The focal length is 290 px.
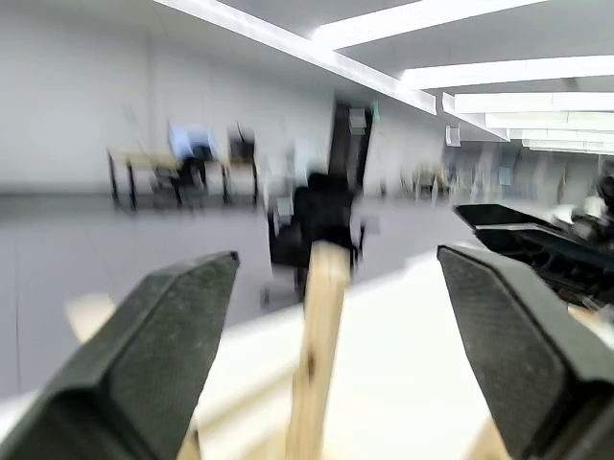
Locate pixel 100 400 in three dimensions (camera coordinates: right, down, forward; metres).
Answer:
(-0.035, 0.024, 0.046)

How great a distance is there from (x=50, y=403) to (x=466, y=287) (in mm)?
89

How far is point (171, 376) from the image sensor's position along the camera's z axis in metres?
0.062

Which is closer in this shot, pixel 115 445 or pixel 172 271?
pixel 115 445

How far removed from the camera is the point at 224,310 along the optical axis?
0.092m

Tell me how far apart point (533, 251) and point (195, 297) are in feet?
0.782

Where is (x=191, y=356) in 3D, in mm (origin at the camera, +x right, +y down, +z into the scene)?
(-31, 27, 71)

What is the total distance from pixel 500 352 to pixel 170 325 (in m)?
0.074

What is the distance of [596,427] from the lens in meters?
0.046

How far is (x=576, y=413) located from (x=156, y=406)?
7.7 centimetres

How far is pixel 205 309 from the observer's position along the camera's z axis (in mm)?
79

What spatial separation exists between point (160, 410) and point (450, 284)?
3.20 inches

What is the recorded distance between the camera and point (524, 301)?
0.199ft

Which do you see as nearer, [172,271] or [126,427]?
[126,427]

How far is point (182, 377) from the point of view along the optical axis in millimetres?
67

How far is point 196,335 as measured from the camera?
0.240 feet

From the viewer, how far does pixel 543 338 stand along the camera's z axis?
5.4cm

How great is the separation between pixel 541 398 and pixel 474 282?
29 mm

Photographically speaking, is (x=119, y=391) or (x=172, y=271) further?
(x=172, y=271)

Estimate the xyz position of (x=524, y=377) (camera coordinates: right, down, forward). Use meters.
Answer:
(0.041, 0.027, 0.059)

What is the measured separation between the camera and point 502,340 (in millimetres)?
65
